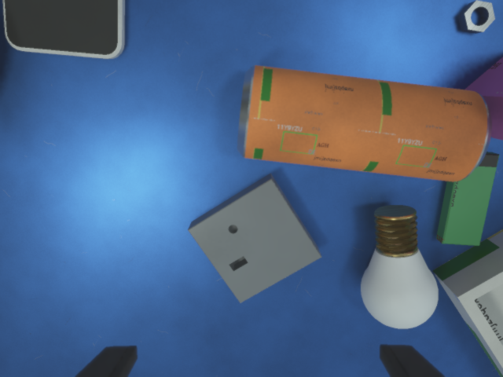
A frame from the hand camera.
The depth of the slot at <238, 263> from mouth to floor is 1.0 cm.
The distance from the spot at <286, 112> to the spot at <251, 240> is 9.5 cm.
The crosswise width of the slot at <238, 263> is 0.6 cm.
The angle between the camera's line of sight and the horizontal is 75°.
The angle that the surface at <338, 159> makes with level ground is 46°.
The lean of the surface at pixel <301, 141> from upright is 67°.
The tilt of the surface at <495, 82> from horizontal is 90°.
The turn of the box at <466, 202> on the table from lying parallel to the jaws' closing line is 86°.
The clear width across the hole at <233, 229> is 0.6 cm.
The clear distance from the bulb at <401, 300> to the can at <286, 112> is 2.1 cm.
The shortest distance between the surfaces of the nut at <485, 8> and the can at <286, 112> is 3.8 cm.
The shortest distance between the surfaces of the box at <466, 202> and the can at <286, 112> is 0.6 cm.
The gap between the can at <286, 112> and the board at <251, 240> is 1.5 cm.
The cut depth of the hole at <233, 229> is 0.5 cm.
